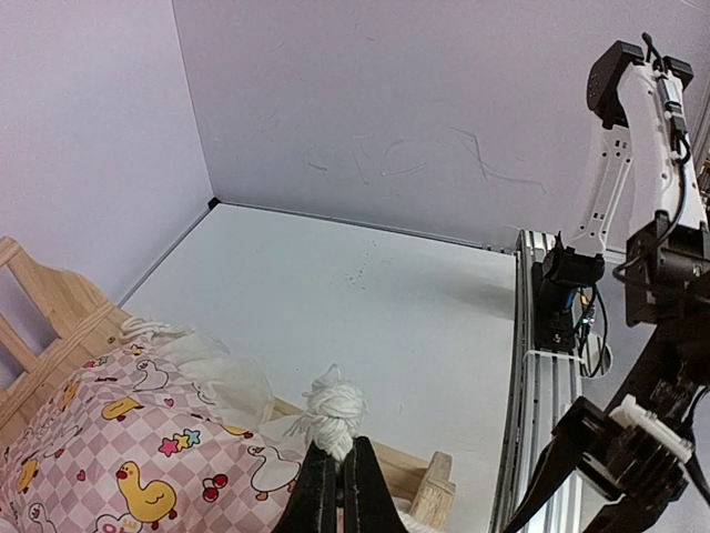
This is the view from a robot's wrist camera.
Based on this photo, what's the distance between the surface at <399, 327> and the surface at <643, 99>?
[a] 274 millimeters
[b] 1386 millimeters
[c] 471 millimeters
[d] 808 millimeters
[c] 471 millimeters
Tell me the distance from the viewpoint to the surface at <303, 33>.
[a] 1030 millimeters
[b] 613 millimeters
[b] 613 millimeters
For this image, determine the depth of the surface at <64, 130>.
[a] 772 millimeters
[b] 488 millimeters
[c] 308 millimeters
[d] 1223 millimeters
[b] 488 millimeters
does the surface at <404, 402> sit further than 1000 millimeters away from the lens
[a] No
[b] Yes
[a] No
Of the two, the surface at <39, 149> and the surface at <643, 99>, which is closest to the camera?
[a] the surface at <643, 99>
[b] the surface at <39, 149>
[a] the surface at <643, 99>
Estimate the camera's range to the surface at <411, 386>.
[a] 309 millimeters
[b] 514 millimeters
[b] 514 millimeters
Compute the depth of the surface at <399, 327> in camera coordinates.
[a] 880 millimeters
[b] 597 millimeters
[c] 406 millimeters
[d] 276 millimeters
[b] 597 millimeters
